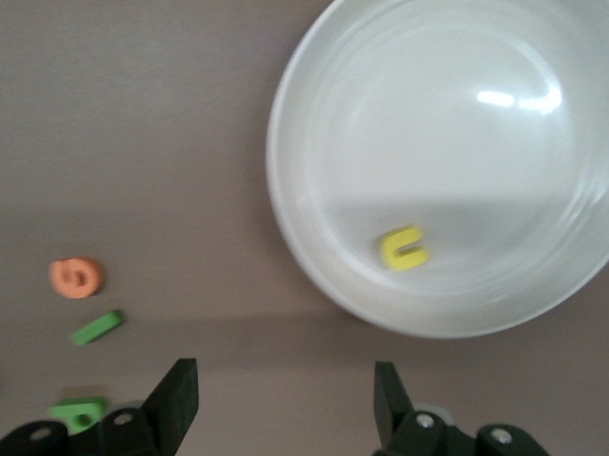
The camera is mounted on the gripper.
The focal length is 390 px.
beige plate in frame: Yes
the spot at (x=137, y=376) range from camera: 26 centimetres
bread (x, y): Not in frame
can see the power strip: No
